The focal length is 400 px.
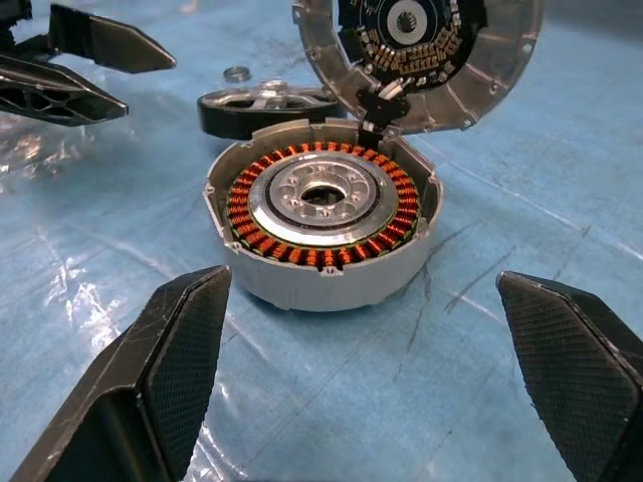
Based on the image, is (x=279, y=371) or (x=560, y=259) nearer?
(x=279, y=371)

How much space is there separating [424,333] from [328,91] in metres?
0.11

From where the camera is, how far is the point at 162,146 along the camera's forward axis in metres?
0.24

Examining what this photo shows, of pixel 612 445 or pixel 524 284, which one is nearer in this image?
pixel 612 445

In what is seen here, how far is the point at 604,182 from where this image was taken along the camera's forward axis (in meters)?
0.20

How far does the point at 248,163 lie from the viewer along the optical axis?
0.587 feet

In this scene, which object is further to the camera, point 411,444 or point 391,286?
point 391,286

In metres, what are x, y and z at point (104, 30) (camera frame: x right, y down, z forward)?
(-0.118, -0.120, 0.219)

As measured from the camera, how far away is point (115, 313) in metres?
0.16

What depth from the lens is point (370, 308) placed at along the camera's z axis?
15.9 centimetres

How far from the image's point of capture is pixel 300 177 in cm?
16.7

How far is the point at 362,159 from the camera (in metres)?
0.17

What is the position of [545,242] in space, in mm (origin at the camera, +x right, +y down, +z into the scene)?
(102, -1, 178)

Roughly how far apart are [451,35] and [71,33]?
20.3cm

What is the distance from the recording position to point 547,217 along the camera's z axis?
0.621ft

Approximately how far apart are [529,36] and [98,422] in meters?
0.15

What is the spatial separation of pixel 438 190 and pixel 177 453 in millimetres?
126

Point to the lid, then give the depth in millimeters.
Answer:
(422, 50), 150 millimeters
